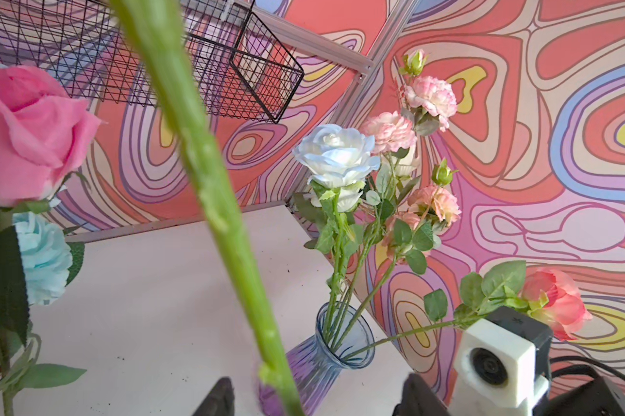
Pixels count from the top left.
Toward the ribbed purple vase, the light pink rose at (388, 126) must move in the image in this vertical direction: down.
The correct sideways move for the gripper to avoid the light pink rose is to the left.
